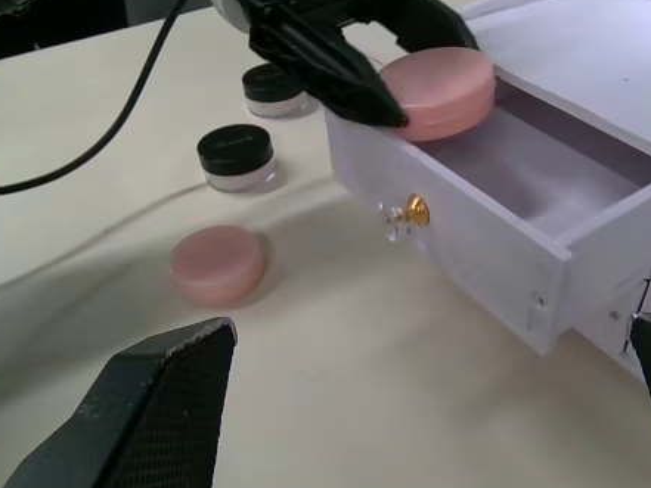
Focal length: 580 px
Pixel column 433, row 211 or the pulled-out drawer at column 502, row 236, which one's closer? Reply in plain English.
In the comparison between the pulled-out drawer at column 502, row 236 and pixel column 433, row 211, the closer to the camera is the pulled-out drawer at column 502, row 236.

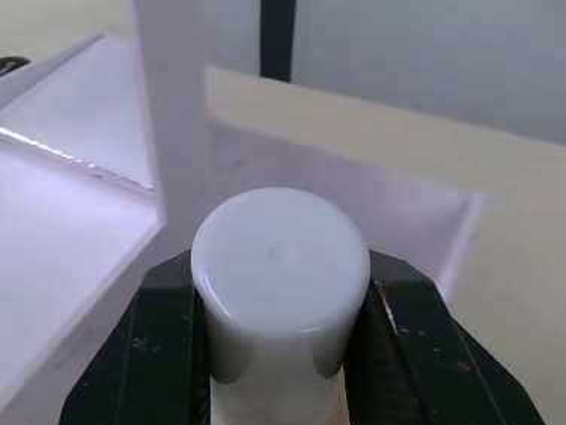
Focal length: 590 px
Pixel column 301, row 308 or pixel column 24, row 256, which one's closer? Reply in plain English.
In the comparison between pixel column 24, row 256 and pixel column 301, row 308, the closer to the camera is pixel column 301, row 308.

